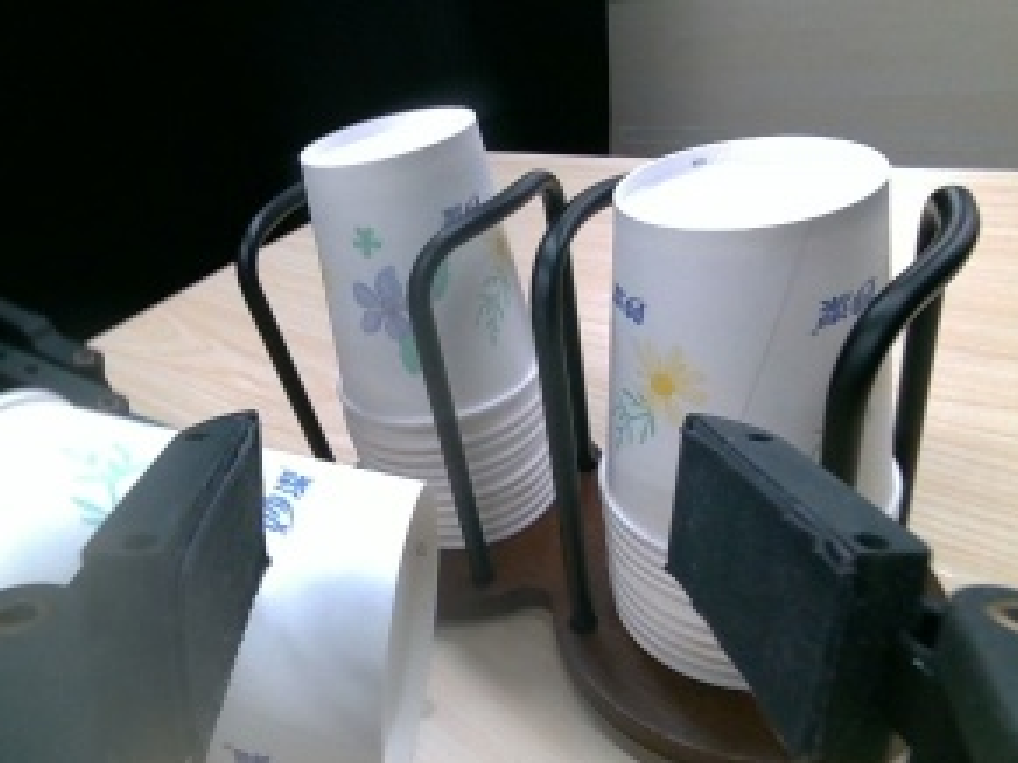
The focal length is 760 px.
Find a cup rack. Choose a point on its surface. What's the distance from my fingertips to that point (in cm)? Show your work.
Where the fingertips would meet: pixel (463, 477), depth: about 11.2 cm
Cup rack: pixel (687, 722), depth: about 19.5 cm
Ahead = object depth - fingertip depth = 19.5 - 11.2 = 8.3 cm
Right of the fingertips: about 6.4 cm
Down from the fingertips: about 7.0 cm
Straight-line distance = sqrt(ahead^2 + right^2 + down^2) = sqrt(8.3^2 + 6.4^2 + 7.0^2) = 12.6 cm
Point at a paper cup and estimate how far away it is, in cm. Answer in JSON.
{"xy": [753, 218], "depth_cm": 14.3}
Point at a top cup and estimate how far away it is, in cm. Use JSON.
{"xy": [397, 176], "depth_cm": 20.1}
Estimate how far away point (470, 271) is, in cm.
21.7
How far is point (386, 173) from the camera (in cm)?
20.1
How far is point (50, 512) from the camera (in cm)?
11.9
